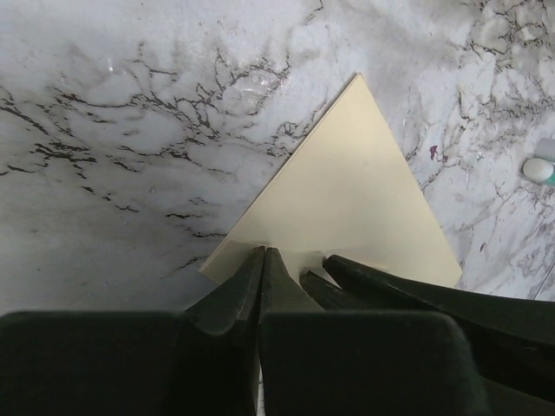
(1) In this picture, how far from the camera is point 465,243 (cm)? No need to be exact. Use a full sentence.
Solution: Point 465,243 is at a depth of 28 cm.
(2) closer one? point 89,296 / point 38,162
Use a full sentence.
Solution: Checking point 89,296 against point 38,162, the one with less depth is point 38,162.
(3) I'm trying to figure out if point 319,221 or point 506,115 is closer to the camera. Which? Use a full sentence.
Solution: Checking point 319,221 against point 506,115, the one with less depth is point 319,221.
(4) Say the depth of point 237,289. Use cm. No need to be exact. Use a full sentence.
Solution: Seen from the camera, point 237,289 lies at a depth of 10 cm.
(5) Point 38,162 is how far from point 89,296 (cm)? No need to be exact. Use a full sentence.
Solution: The estimated distance from point 38,162 to point 89,296 is 5 cm.
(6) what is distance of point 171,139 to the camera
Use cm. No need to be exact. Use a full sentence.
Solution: In camera coordinates, point 171,139 has a depth of 11 cm.
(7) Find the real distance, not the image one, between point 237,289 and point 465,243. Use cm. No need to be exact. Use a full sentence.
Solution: Measured point to point, point 237,289 and point 465,243 are 25 cm apart.
